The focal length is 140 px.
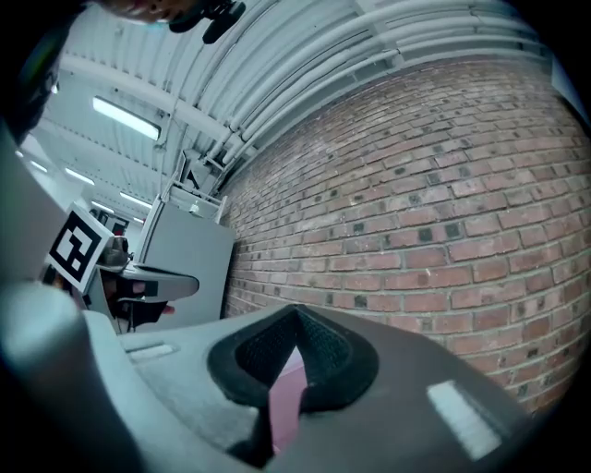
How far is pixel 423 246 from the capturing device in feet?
0.981

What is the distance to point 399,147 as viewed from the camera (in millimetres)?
408

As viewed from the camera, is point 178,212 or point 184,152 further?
point 184,152

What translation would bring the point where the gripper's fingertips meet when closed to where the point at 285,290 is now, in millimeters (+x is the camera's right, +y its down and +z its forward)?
(-32, 176, 466)

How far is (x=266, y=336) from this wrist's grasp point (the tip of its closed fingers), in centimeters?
3.9

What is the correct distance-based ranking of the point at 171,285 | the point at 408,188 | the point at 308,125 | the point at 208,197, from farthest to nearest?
the point at 208,197, the point at 308,125, the point at 408,188, the point at 171,285

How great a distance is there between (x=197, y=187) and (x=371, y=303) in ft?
7.606

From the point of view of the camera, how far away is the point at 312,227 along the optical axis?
0.583 metres

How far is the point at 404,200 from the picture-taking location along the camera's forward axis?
363mm

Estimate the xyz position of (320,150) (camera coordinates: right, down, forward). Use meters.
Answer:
(0.148, -0.495, 0.715)

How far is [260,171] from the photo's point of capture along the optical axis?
1200mm

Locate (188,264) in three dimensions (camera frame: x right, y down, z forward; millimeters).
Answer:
(-607, 159, 681)

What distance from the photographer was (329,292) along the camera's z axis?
1.465 feet

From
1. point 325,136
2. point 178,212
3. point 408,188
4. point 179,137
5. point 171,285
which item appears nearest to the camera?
point 171,285

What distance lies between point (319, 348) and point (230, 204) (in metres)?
1.667

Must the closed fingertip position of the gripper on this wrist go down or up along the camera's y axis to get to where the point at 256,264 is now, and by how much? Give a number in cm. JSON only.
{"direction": "down", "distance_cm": 10.6}

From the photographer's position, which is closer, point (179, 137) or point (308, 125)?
point (308, 125)

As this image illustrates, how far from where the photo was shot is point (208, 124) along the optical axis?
124.2cm

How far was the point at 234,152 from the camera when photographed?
4.500 feet

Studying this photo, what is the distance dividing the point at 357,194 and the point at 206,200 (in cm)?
169.3

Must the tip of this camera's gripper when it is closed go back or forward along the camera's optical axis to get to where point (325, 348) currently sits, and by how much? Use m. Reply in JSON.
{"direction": "back", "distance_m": 0.037}

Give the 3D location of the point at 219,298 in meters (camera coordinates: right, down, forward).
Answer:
(-0.484, 0.397, 0.789)

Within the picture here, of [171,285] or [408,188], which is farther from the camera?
[408,188]

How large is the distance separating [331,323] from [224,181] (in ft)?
8.287

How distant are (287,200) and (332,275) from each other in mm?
483

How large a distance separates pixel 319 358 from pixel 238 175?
2.041m

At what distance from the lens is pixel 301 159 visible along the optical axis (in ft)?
2.660
